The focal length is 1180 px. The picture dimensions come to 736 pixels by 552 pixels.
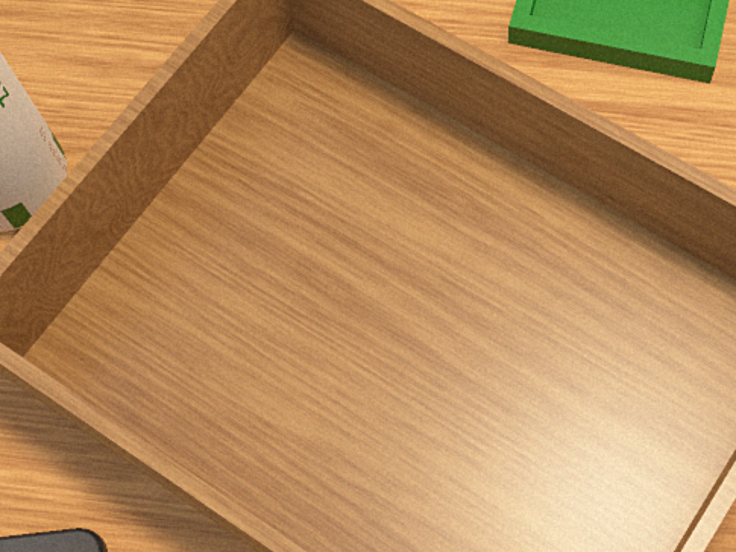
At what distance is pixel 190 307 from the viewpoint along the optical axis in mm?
494

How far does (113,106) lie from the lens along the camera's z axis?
1.772 ft

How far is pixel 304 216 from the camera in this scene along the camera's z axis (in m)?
0.507

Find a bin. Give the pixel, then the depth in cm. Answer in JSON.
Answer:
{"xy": [418, 334], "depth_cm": 48.1}

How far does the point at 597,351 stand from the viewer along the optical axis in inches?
18.56

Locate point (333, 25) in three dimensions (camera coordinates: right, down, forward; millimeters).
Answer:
(-15, -108, 518)

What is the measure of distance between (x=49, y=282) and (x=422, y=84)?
17.6cm

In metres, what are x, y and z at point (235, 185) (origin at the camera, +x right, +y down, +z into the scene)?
(-0.057, -0.039, 0.515)

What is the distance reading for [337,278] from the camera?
494 mm

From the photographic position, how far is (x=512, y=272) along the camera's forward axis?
48.9 cm

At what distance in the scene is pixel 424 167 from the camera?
51.2 cm

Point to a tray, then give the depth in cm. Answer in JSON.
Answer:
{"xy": [622, 5], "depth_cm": 53.7}

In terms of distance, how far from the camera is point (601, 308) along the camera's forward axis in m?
0.479
